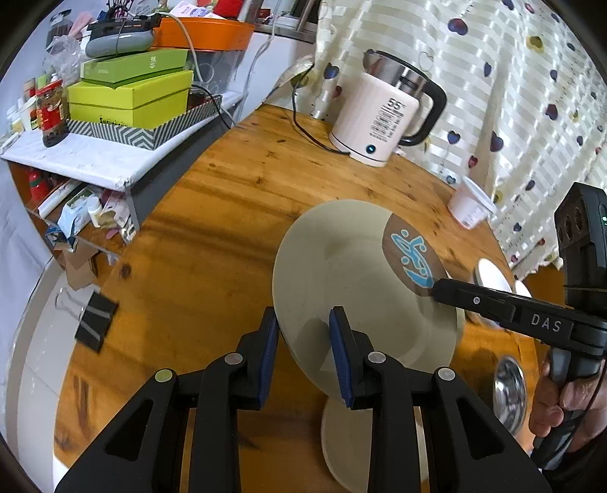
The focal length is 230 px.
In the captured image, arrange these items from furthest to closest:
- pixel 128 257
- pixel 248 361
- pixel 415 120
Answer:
pixel 415 120 > pixel 128 257 > pixel 248 361

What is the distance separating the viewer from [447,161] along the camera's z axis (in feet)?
1.99

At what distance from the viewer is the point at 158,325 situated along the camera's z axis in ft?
0.52

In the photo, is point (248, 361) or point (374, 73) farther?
point (374, 73)

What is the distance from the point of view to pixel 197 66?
337 mm

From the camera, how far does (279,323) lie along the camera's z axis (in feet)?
0.36

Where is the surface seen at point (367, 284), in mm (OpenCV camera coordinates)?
(45, 21, 155)

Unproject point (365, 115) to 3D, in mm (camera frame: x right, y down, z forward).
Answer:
(122, -268, 379)

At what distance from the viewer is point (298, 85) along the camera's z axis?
521mm

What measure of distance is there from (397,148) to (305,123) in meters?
0.27

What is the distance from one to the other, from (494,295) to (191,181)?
32.8cm

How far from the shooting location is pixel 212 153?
1.018ft

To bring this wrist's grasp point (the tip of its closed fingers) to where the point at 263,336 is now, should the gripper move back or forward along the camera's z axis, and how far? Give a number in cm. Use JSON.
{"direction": "back", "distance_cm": 3.6}

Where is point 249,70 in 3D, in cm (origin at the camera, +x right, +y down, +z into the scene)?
(-14.9, -52.3, 49.8)

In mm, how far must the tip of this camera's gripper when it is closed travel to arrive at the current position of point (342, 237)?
62

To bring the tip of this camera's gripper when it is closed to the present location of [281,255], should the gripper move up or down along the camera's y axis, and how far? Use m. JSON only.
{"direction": "up", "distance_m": 0.034}

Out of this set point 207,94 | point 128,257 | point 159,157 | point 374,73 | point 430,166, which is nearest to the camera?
point 128,257

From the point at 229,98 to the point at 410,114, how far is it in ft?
1.45

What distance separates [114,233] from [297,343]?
0.58 meters

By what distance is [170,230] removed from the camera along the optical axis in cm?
21.3

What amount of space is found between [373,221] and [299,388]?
0.15m

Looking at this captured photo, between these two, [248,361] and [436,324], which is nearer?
[248,361]

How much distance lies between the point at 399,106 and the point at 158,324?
0.49 meters

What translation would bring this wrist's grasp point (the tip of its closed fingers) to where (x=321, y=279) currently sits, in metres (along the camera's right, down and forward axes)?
(0.012, -0.020, 0.009)

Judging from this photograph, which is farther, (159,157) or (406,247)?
(159,157)

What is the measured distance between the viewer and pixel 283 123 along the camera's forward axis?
17.94 inches

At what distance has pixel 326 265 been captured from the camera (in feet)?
0.48
